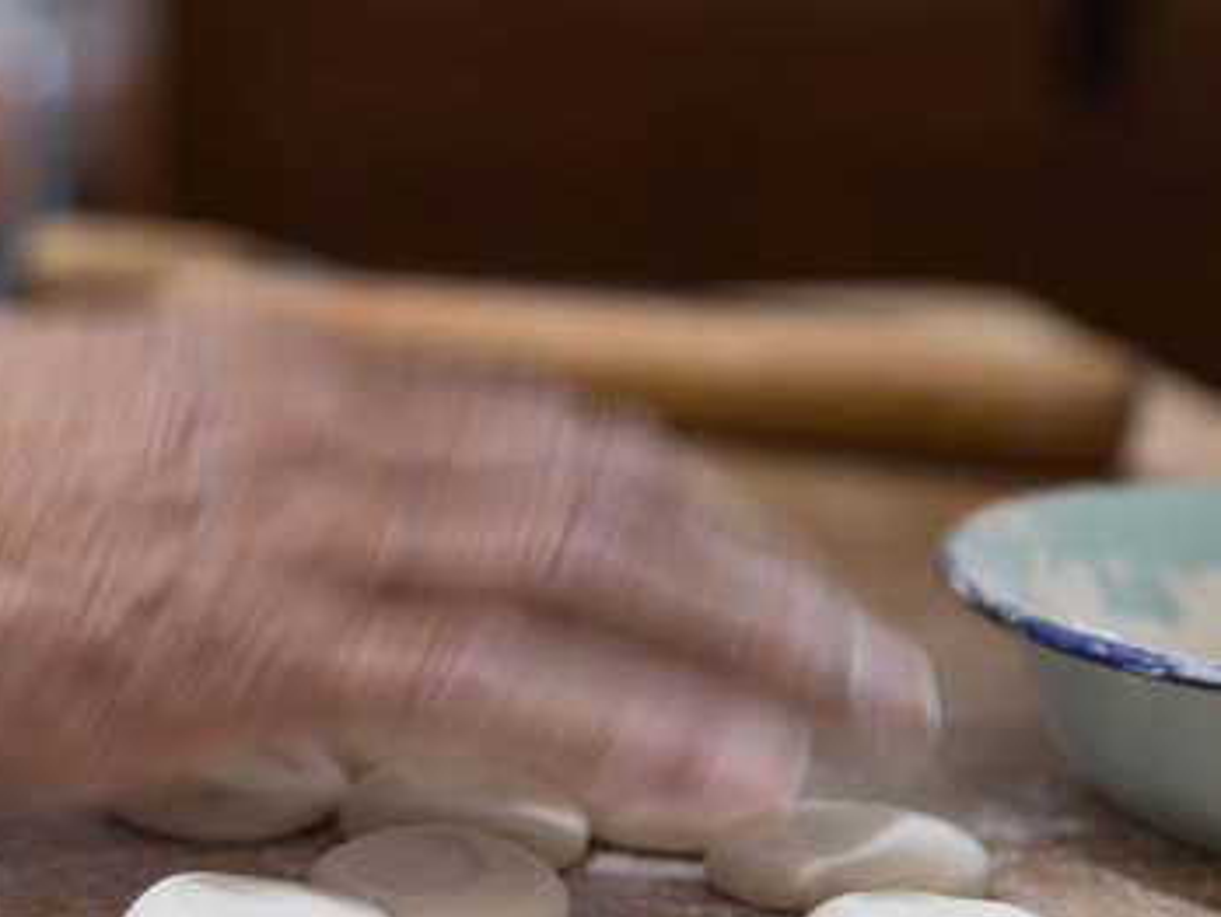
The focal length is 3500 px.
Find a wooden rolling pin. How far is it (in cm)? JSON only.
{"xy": [673, 344], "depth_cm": 90.5}
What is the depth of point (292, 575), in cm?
56.8
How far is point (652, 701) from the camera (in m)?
0.55
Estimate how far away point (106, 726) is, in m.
0.56
